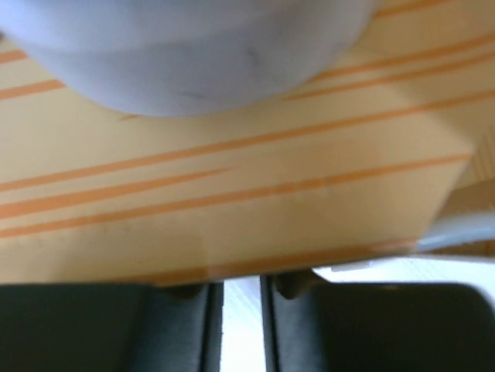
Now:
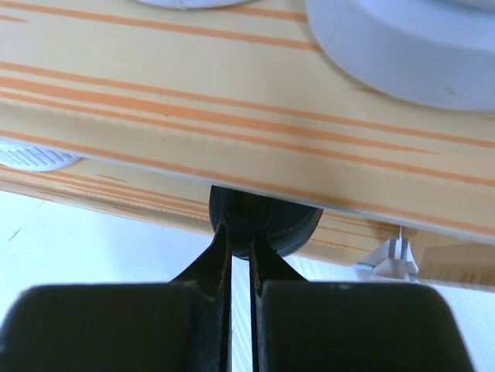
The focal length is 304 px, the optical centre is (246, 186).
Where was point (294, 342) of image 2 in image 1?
on the gripper
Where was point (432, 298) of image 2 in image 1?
on the gripper
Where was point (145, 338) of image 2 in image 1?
on the gripper
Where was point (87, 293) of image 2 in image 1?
on the gripper
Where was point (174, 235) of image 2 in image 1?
hidden
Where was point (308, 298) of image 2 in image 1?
on the gripper
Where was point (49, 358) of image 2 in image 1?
on the gripper
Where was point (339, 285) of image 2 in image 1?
on the gripper
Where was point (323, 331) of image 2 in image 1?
on the gripper
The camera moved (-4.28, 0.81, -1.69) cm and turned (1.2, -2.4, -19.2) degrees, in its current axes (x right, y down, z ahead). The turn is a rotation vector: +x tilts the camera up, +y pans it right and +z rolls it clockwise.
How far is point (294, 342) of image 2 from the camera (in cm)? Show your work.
In image 1: it moves with the camera, so can't triangulate
Estimated depth ≈ 3.1 cm
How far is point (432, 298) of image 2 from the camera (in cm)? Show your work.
In image 1: it moves with the camera, so can't triangulate
Estimated depth ≈ 3.3 cm
